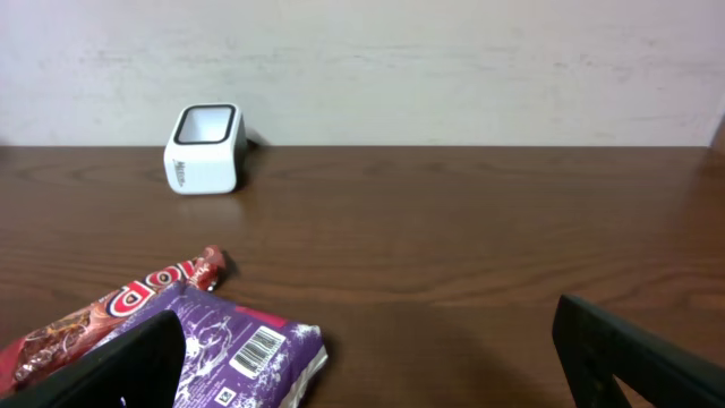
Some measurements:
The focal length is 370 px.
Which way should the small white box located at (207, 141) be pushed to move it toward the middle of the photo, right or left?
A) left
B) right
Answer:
B
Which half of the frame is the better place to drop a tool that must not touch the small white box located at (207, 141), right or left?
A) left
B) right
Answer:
B
